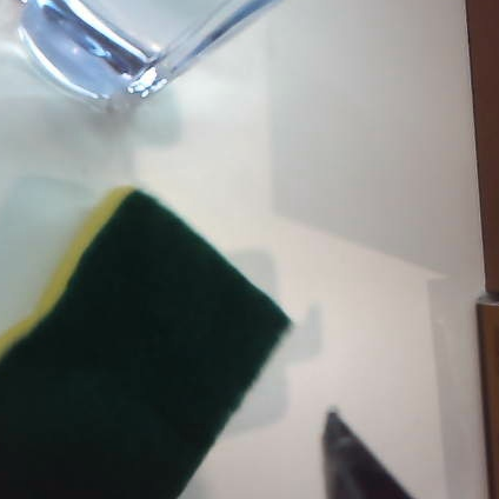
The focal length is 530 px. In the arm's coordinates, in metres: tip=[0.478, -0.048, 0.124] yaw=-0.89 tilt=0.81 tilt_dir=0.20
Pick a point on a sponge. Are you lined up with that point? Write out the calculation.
Sponge: pixel (127, 346)
Where the gripper would land if lowered straight down: (64, 383)
Gap right in the picture ~ 0.020 m
Gap up in the picture ~ 0.011 m
Picture right, in the arm's axes = (cos(yaw), sin(yaw)) = (cos(-0.89), sin(-0.89)) = (0.629, -0.777)
Picture up, in the arm's axes = (-sin(yaw), cos(yaw)) = (0.777, 0.629)
Move = gap right * picture right + gap up * picture up = 0.020 * (0.629, -0.777) + 0.011 * (0.777, 0.629) = (0.021, -0.009) m
Goal = tip + move = (0.478, -0.048) + (0.021, -0.009) = (0.499, -0.057) m
Length of the move = sqrt(0.021**2 + (-0.009)**2) = 0.023 m
Lined up (within 0.02 m)? 0.023 >= 0.02, so no
